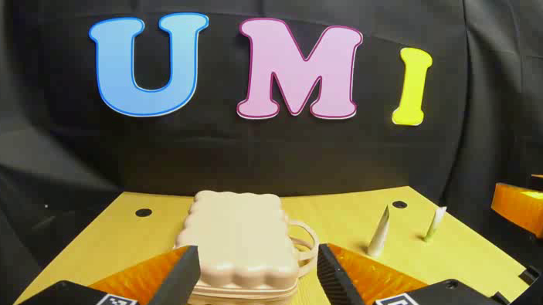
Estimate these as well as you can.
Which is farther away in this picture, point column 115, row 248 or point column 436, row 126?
point column 436, row 126

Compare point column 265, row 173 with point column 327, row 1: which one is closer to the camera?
point column 327, row 1

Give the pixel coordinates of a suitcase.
column 239, row 253

